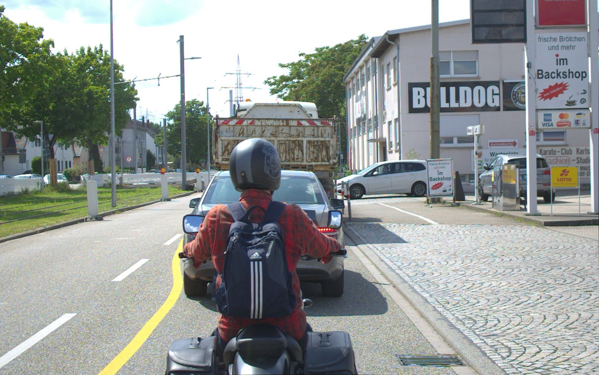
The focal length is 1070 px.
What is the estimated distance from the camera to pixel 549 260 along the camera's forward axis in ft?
51.4

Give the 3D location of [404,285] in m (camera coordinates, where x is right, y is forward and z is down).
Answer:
(1.37, 13.68, 1.29)

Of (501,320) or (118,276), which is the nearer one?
(501,320)

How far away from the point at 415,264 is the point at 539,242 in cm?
384

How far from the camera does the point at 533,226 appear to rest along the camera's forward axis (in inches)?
914

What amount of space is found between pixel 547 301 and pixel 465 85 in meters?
38.8

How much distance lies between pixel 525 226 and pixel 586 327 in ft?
45.6

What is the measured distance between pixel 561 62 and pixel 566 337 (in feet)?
57.0

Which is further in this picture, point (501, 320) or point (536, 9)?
point (536, 9)

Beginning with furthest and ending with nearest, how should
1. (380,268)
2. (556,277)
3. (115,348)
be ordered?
1. (380,268)
2. (556,277)
3. (115,348)

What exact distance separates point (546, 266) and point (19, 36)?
4709cm

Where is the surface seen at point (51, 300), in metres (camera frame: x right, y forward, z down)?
(-2.81, 12.22, 1.33)

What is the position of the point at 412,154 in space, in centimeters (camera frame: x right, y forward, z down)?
(535, 4962, -136)

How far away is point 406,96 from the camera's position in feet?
169

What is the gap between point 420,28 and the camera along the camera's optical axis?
162 feet

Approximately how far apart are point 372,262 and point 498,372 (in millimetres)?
9144

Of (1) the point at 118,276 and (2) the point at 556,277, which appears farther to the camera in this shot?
(1) the point at 118,276

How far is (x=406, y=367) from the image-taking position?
27.5 feet

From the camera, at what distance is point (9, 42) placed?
56.3m

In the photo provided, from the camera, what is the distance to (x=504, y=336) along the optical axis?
9455 mm

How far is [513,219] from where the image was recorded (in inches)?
1004

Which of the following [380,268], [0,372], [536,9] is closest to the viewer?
[0,372]

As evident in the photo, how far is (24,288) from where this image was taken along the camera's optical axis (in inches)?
532
